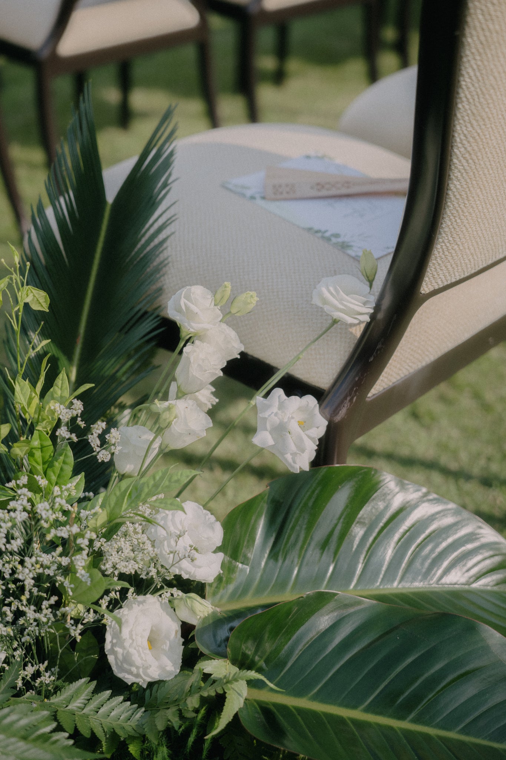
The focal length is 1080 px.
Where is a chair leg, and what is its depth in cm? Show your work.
Position in the image: (248, 65)
Opposite edges: (246, 17), (251, 121)
Span in pixels = sqrt((251 - 246)^2 + (121 - 17)^2) = 104 px
Physical span: about 30.6 cm
Depth = focal length * physical span / span in pixels = 1080 * 30.6 / 104 = 317.8 cm
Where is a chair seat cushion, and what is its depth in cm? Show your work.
Position in the image: (262, 240)
Opposite edges: (216, 131), (325, 386)
Span in pixels = sqrt((325 - 216)^2 + (386 - 131)^2) = 277 px
Physical span: about 40.8 cm
Depth = focal length * physical span / span in pixels = 1080 * 40.8 / 277 = 159.1 cm
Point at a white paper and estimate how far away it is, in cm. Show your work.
Position in the image: (334, 212)
Opposite edges: (223, 183), (397, 232)
Span in pixels = sqrt((397 - 223)^2 + (232 - 183)^2) = 181 px
Physical span: about 27.6 cm
Depth = focal length * physical span / span in pixels = 1080 * 27.6 / 181 = 164.7 cm
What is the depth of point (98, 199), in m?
1.522
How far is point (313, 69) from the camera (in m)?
4.337
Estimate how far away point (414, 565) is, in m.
1.299
